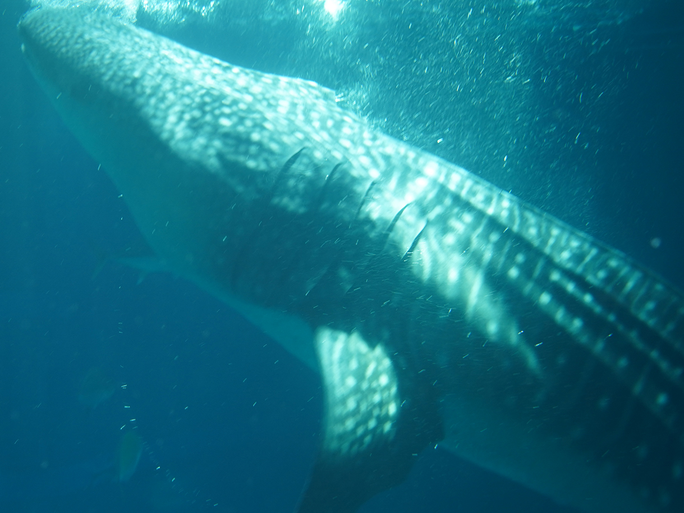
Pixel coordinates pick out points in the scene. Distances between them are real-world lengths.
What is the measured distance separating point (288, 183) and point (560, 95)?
19.7 metres

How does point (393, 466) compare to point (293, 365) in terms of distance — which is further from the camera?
point (293, 365)

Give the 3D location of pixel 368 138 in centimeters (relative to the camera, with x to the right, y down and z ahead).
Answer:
(14, -68, 325)

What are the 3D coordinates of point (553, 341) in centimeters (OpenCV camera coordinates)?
(90, 37, 256)

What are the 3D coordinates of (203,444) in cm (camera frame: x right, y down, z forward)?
(-248, 333, 970)

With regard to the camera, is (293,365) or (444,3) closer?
(293,365)

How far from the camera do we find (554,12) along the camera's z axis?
1430 centimetres

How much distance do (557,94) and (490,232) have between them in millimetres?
19281

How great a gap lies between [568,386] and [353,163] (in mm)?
1438

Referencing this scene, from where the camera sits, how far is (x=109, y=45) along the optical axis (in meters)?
3.27

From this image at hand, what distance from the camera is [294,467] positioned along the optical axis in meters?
9.44

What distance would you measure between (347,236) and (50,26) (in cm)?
247

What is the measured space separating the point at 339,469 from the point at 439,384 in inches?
25.5

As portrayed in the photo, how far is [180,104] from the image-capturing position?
2995mm

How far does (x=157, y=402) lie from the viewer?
9984mm

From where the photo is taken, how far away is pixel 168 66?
10.7 feet

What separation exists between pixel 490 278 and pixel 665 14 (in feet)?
51.2

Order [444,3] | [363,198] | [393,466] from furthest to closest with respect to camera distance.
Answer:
[444,3] > [363,198] > [393,466]

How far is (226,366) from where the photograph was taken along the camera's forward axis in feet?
33.1

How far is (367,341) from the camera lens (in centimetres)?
260

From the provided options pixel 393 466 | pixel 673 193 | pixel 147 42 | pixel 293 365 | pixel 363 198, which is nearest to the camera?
pixel 393 466

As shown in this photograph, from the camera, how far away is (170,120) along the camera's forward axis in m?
2.93

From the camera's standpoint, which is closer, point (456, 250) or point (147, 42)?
point (456, 250)
